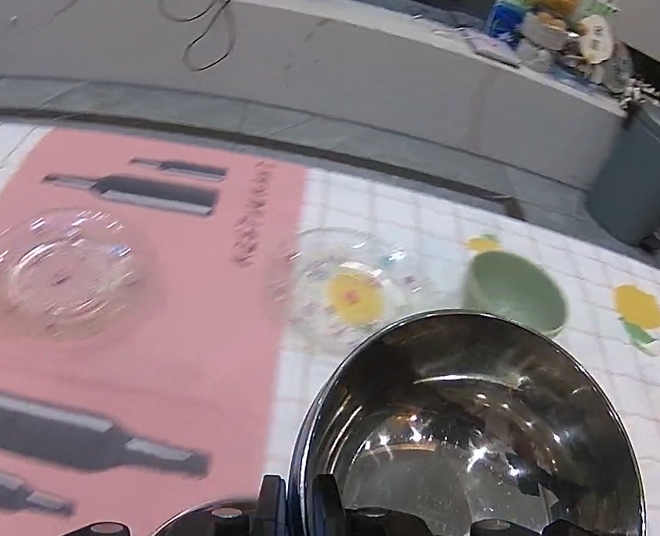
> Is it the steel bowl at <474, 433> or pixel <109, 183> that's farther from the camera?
Pixel <109, 183>
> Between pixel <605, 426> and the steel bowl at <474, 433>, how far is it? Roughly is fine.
Approximately 51 mm
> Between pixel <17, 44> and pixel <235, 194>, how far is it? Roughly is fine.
Approximately 1304 mm
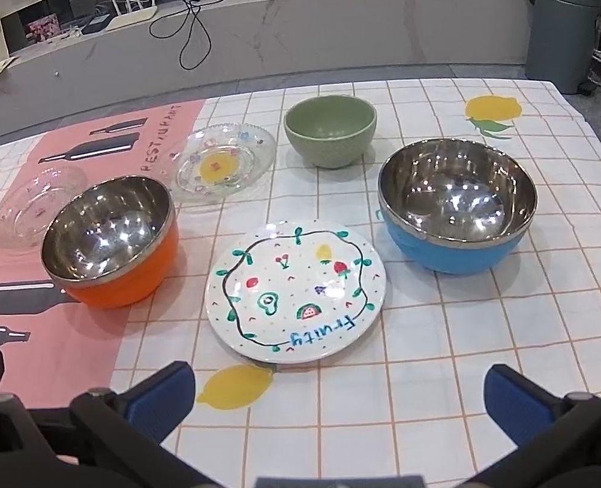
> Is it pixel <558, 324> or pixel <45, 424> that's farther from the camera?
Pixel <558, 324>
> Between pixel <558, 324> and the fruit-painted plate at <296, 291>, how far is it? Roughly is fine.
Approximately 215 mm
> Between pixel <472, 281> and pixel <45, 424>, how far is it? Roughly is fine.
Approximately 338 mm
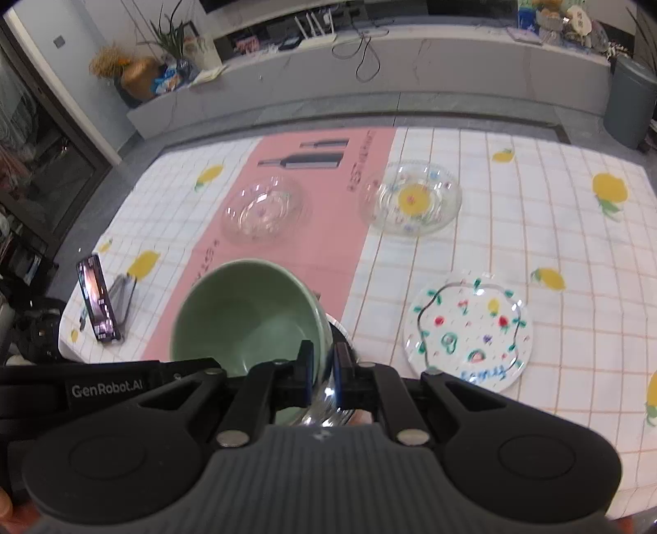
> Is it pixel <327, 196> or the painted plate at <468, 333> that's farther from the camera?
Pixel <327, 196>
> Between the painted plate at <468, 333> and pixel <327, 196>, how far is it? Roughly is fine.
Approximately 294 mm
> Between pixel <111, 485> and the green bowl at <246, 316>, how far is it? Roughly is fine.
Approximately 148 mm
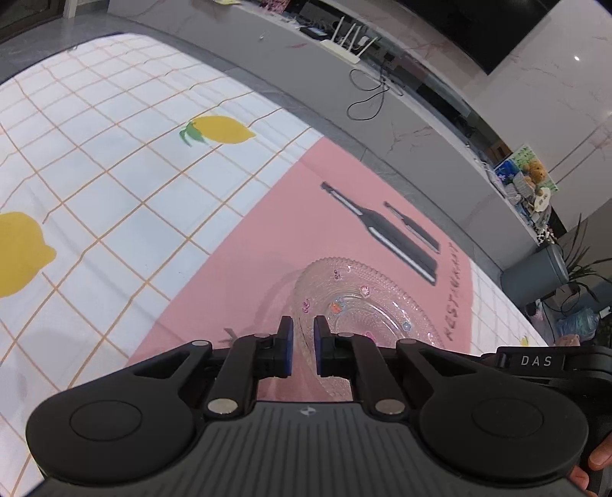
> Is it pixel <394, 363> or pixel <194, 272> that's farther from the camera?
Pixel <194, 272>
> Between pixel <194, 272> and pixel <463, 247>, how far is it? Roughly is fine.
Approximately 1416 mm
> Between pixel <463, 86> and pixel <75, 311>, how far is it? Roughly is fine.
Approximately 1605 mm
